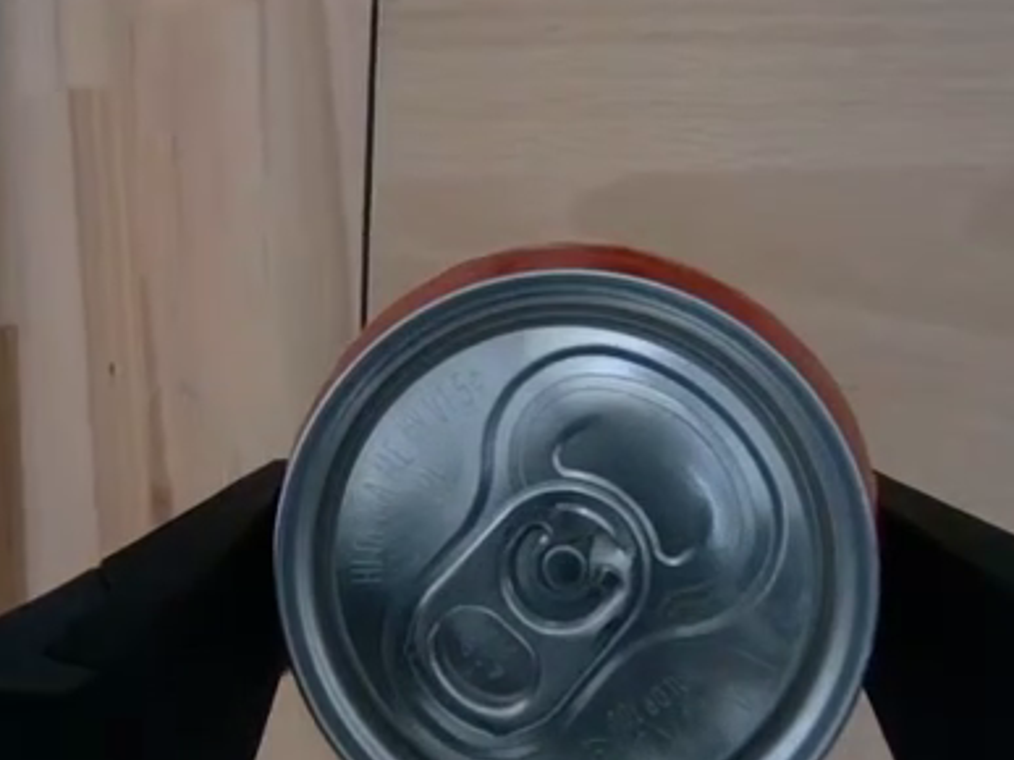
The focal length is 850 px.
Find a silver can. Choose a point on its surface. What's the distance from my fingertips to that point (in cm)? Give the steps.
Where the fingertips would meet: pixel (567, 508), depth ≈ 11.0 cm
Silver can: pixel (577, 538), depth ≈ 8.0 cm
Ahead = object depth - fingertip depth = 8.0 - 11.0 = -3.0 cm
Right of the fingertips ≈ -0.2 cm
Down from the fingertips ≈ -0.2 cm
Total distance = √(ahead² + right² + down²) = √((-3.0)² + (-0.2)² + (-0.2)²) = 3.0 cm
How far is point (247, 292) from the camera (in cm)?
26.7
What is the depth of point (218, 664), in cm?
7.7
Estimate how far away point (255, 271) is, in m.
0.267
